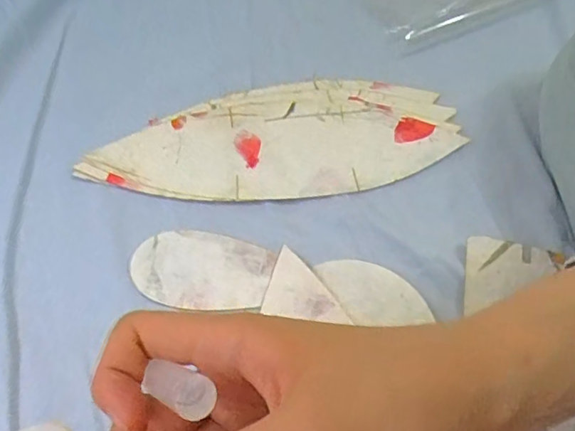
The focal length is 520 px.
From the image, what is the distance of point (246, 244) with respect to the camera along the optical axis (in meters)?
0.353

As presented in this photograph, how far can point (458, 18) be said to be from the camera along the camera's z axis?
45.6cm

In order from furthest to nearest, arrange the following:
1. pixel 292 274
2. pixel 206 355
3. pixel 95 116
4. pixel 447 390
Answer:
pixel 95 116 → pixel 292 274 → pixel 206 355 → pixel 447 390

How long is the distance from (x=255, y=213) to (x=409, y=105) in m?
0.159

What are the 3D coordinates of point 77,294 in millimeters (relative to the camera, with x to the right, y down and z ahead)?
(-133, 50, 332)

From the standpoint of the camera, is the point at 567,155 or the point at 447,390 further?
the point at 567,155

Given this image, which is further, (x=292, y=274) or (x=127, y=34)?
(x=127, y=34)

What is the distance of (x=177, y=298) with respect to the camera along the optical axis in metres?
0.331

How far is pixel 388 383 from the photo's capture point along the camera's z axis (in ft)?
0.494

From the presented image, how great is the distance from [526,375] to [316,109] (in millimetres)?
284

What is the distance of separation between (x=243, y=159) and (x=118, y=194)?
0.299ft

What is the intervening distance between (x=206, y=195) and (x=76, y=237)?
0.297 feet

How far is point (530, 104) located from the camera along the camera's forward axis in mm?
432

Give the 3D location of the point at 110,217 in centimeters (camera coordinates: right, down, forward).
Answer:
(-12.0, 0.2, 35.6)

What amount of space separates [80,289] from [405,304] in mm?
207

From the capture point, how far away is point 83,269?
33.9 cm

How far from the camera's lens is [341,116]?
1.342ft

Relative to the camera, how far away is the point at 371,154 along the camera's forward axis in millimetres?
391

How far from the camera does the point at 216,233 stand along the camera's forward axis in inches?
14.01

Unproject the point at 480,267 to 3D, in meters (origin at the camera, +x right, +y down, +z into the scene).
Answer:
(0.129, 0.034, 0.351)

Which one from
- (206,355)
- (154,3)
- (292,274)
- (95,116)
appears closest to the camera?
(206,355)

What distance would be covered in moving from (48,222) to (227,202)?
0.393 feet

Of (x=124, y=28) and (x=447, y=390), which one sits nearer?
(x=447, y=390)
